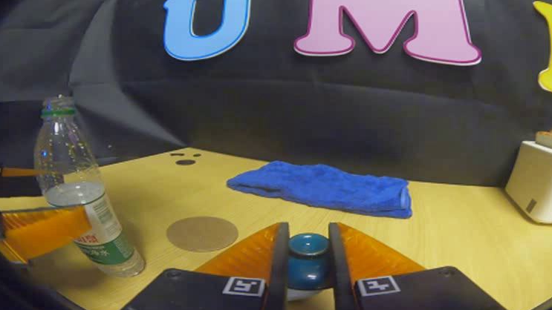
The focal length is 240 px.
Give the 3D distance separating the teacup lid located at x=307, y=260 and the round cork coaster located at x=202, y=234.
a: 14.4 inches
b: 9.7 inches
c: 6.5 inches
b
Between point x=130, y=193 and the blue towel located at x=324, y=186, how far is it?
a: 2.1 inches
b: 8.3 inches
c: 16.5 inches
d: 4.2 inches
c
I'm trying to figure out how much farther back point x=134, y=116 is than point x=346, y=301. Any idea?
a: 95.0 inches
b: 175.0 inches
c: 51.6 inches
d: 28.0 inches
d
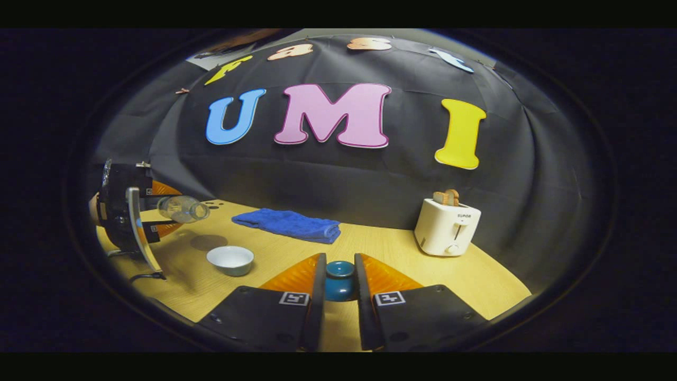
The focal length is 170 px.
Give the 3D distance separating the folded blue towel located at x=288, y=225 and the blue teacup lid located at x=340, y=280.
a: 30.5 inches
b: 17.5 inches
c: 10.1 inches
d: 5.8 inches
b
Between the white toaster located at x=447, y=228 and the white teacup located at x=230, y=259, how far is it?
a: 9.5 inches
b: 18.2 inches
b
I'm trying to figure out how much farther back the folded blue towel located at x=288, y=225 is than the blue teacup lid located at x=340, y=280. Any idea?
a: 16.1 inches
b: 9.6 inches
a
